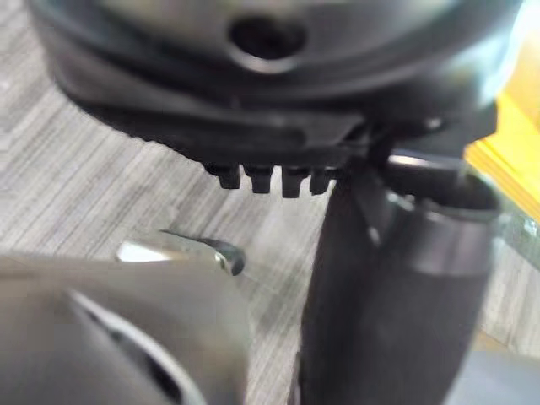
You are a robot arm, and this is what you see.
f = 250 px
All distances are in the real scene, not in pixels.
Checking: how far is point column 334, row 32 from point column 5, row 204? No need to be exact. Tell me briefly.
Best guess: 0.70 meters.
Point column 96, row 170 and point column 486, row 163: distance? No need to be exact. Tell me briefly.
Roughly 0.88 meters.
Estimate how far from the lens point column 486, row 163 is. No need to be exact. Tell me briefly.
The camera is 0.60 meters from point column 486, row 163.
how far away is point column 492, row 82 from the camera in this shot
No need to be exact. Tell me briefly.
Roughly 0.05 meters from the viewpoint.
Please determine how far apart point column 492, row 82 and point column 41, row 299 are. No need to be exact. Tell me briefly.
About 0.16 meters apart.
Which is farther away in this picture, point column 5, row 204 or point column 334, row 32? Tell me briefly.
That's point column 5, row 204.
